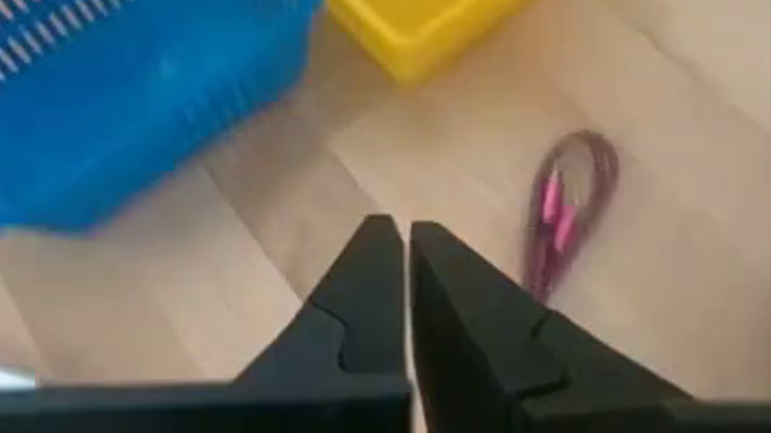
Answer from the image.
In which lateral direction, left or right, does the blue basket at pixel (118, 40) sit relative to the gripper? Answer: left
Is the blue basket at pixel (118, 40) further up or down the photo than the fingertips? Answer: up
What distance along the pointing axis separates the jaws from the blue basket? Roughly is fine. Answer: 235 mm
